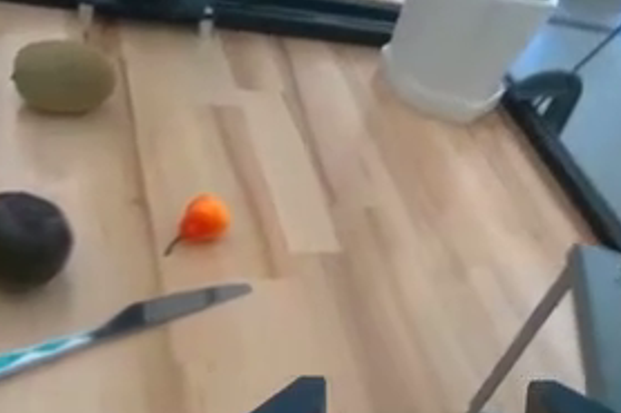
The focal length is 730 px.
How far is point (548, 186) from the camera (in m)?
0.695
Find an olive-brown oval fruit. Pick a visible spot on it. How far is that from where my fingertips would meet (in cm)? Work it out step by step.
Where the fingertips would meet: pixel (442, 405), depth ≈ 10.9 cm
Olive-brown oval fruit: pixel (61, 74), depth ≈ 52.8 cm
Forward = object depth − fingertip depth = 52.8 − 10.9 = 41.9 cm
Right of the fingertips ≈ -23.8 cm
Down from the fingertips ≈ -17.0 cm
Total distance = √(forward² + right² + down²) = √(41.9² + (-23.8)² + (-17.0)²) = 51.1 cm
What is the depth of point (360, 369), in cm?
46.9
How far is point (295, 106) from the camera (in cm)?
65.9
